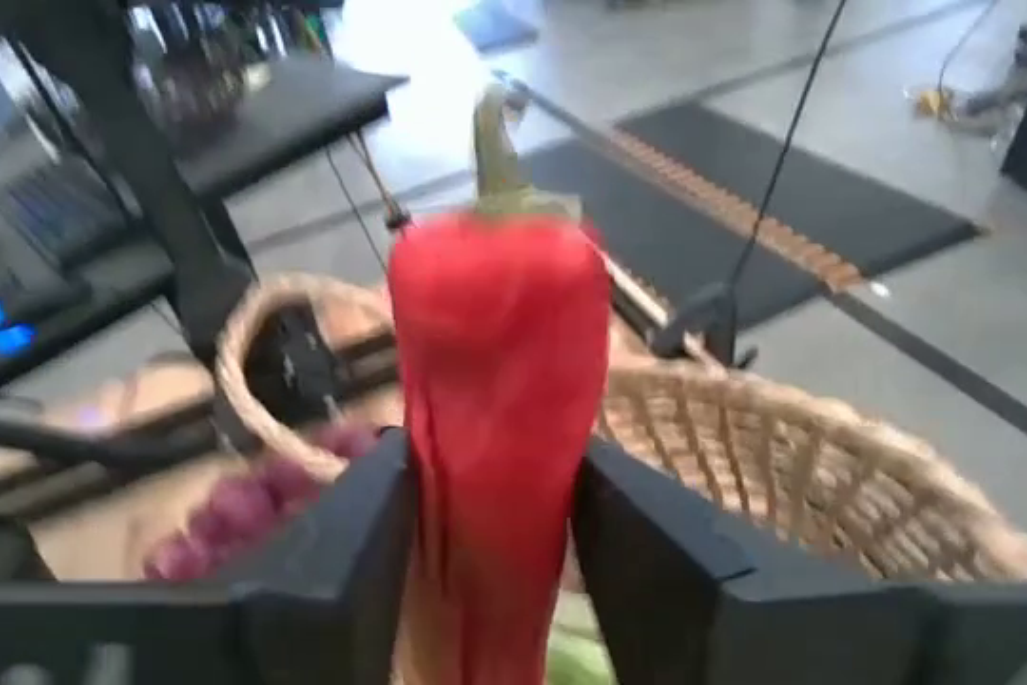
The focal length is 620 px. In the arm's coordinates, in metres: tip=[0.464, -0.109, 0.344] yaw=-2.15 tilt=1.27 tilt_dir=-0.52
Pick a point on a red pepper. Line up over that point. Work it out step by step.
Red pepper: pixel (495, 362)
Where the gripper would land: (492, 450)
Gap right in the picture ≈ 0.003 m
Gap up in the picture ≈ -0.014 m, after correcting for the viewing angle (in raw pixels, the point is above the landing spot)
Picture right, in the arm's axes = (cos(yaw), sin(yaw)) = (cos(-2.15), sin(-2.15)) = (-0.547, -0.837)
Picture up, in the arm's axes = (-sin(yaw), cos(yaw)) = (0.837, -0.547)
Move = gap right × picture right + gap up × picture up = 0.003 × (-0.547, -0.837) + (-0.014) × (0.837, -0.547) = (-0.013, 0.005) m
Goal = tip + move = (0.464, -0.109) + (-0.013, 0.005) = (0.451, -0.104) m
Distance to move = √((-0.013)² + 0.005²) = 0.014 m
Lined up already (within 0.02 m)? 0.014 < 0.02, so yes
